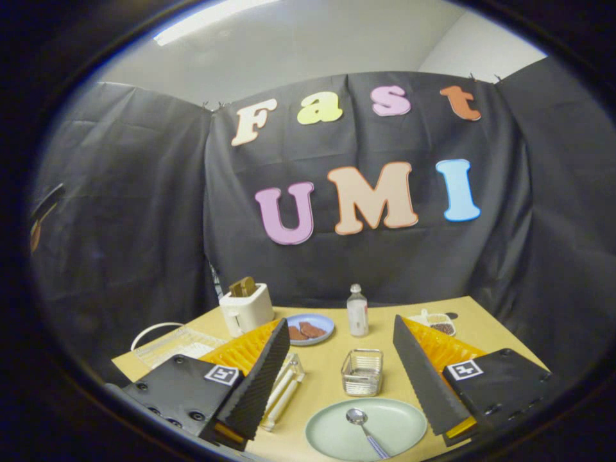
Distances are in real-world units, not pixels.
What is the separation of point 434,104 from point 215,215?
4.674ft

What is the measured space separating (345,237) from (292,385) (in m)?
0.690

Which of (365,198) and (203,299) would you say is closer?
(365,198)

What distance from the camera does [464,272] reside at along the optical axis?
2.231ft

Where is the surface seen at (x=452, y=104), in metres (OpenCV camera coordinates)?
(0.722, -0.808, 0.717)

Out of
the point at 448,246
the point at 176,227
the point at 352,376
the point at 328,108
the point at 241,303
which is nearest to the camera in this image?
the point at 352,376

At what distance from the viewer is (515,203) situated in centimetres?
59.0

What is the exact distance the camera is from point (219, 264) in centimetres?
116.4

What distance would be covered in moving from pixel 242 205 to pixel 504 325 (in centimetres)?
154.7

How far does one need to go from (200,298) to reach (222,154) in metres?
1.018

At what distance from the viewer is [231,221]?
3.706 ft

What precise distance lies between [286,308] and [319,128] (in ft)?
3.243

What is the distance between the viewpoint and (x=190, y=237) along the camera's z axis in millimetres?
1150

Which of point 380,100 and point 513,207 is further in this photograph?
point 380,100

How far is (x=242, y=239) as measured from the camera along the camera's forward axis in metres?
1.093

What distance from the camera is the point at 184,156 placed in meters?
1.130

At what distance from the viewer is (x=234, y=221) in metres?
1.120

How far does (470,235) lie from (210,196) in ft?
4.625

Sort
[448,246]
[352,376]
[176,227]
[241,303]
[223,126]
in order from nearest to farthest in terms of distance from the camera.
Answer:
[352,376] → [241,303] → [448,246] → [176,227] → [223,126]

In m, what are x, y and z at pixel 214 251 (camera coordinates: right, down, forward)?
(-0.569, 0.136, 1.181)

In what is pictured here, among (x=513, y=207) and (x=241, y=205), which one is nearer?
(x=513, y=207)

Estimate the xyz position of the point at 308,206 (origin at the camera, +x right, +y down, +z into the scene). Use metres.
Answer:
(0.002, -0.126, 0.954)

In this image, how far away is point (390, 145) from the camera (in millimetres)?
834
